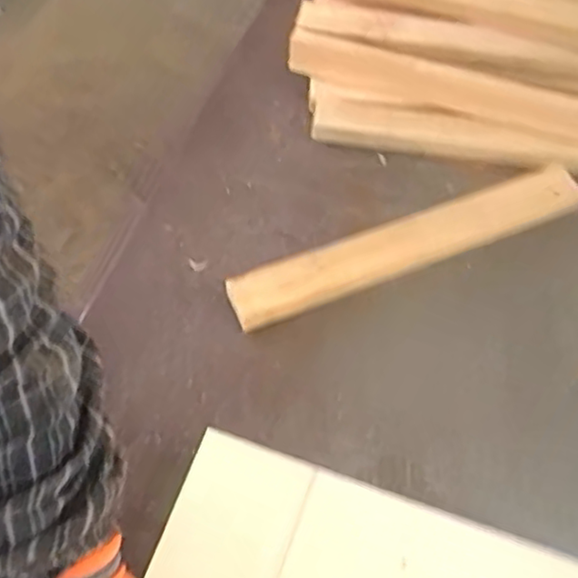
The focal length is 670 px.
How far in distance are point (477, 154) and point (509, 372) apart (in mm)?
216

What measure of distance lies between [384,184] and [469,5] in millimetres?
199

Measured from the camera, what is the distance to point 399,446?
1.621 feet

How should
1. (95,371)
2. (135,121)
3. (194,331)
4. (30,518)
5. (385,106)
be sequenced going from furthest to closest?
(135,121) → (385,106) → (194,331) → (95,371) → (30,518)

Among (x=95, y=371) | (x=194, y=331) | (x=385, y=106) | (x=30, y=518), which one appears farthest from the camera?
(x=385, y=106)

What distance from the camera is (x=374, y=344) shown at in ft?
1.79

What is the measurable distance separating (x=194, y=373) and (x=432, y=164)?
299mm

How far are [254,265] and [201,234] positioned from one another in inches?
2.29

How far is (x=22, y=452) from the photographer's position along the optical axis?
0.35 m

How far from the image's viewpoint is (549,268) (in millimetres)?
580

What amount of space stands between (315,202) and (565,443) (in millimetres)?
300

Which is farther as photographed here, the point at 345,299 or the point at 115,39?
the point at 115,39

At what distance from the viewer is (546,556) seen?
0.45 m

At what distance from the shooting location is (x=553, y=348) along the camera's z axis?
0.54 m

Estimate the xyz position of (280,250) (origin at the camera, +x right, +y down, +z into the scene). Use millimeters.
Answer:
(-7, -33, 584)

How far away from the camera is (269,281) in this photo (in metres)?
0.54

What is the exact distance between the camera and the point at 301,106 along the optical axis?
0.66m

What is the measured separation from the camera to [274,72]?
0.68m

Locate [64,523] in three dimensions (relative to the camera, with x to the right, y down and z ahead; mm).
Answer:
(-118, 124, 355)

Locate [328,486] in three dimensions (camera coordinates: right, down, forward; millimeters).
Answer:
(27, 137, 461)

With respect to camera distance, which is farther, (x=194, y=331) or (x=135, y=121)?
(x=135, y=121)

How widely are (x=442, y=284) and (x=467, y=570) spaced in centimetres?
23.2

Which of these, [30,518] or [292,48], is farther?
[292,48]
